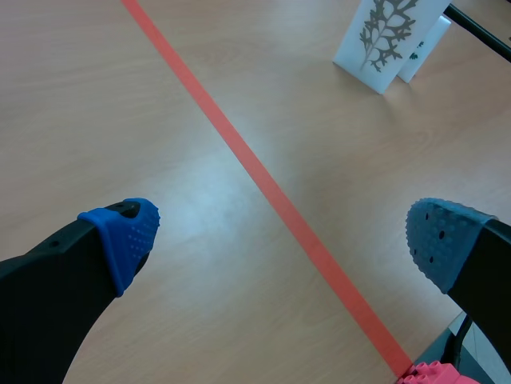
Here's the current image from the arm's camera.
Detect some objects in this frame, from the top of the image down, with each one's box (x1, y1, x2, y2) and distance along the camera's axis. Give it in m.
white card with plant print: [334, 0, 450, 94], 0.399 m
red tape strip: [122, 0, 412, 377], 0.262 m
white card with plant print: [398, 16, 451, 82], 0.439 m

